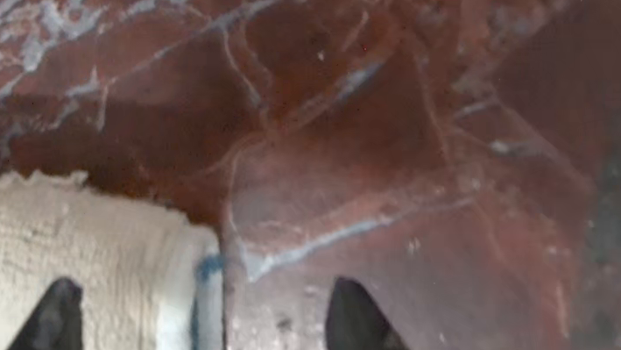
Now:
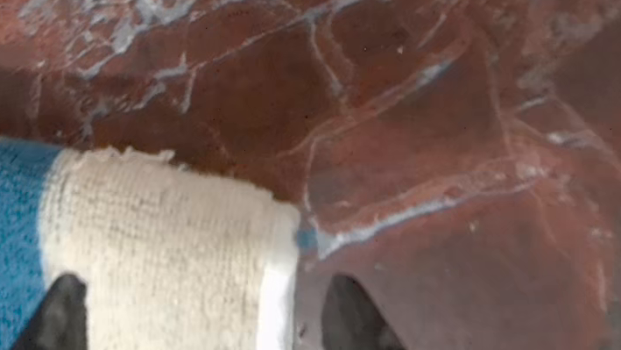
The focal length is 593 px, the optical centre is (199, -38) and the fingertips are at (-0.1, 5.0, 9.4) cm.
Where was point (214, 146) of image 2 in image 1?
[133, 165]
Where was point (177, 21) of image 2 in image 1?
[85, 35]
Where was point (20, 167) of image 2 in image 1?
out of view
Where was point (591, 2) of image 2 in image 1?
out of view
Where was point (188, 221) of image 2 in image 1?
[80, 253]
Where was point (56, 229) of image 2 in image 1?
out of view
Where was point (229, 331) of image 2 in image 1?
out of view
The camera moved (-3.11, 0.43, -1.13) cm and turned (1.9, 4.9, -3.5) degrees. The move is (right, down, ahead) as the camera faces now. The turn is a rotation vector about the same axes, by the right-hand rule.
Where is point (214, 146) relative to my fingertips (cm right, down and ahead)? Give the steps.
In image 1: (133, 165)
Lens distortion: small
Corrected for the turn = (133, 165) rotated by (-1.9, -4.9, 3.5) degrees = (67, 184)
Disparity in x = 67 - 214 = -147 px
Pixels from centre = 67 - 199 = -132 px
Depth = (focal length * move right - pixels from centre * move ahead) / disparity = (593 * (-3.11) - (-132) * (-1.13)) / (-147) = (-1844.23 - 149.16) / (-147) = -1993.39 / (-147) = 13.6 cm
Right of the camera ~ 0.3 cm
Down from the camera ~ 3.9 cm
From the fingertips = (right, down, depth) - fingertips = (0.3, 3.9, 13.6) - (-0.1, 5.0, 9.4) = (0.4, -1.1, 4.2) cm
Would closing now pinch that exact spot? no
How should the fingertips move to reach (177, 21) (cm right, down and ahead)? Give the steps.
In image 1: (85, 35)
Lens distortion: small
Corrected for the turn = (85, 35) rotated by (-1.9, -4.9, 3.5) degrees = (26, 48)
Disparity in x = 26 - 177 = -151 px
Pixels from centre = 26 - 199 = -173 px
Depth = (focal length * move right - pixels from centre * move ahead) / disparity = (593 * (-3.11) - (-173) * (-1.13)) / (-151) = (-1844.23 - 195.49) / (-151) = -2039.72 / (-151) = 13.5 cm
Right of the camera = (x - centre x) * depth / focal length = (177 - 199) * 13.5 / 593 = -0.5 cm
Down from the camera = (y - centre y) * depth / focal length = (21 - (-38)) * 13.5 / 593 = 1.3 cm
From the fingertips = (right, down, depth) - fingertips = (-0.5, 1.3, 13.5) - (-0.1, 5.0, 9.4) = (-0.4, -3.7, 4.1) cm
Would closing now pinch that exact spot? no
